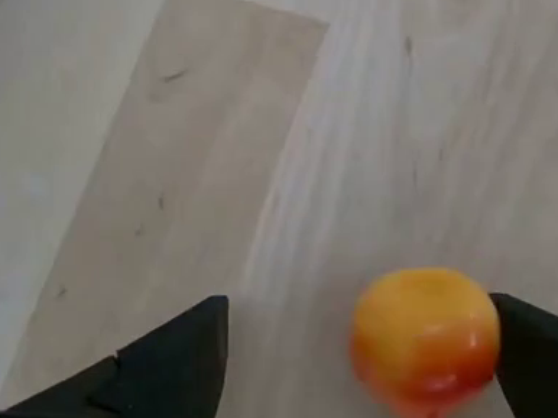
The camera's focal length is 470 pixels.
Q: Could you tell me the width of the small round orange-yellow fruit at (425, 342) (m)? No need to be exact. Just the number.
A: 0.03
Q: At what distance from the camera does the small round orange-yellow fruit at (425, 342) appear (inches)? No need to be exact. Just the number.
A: 3
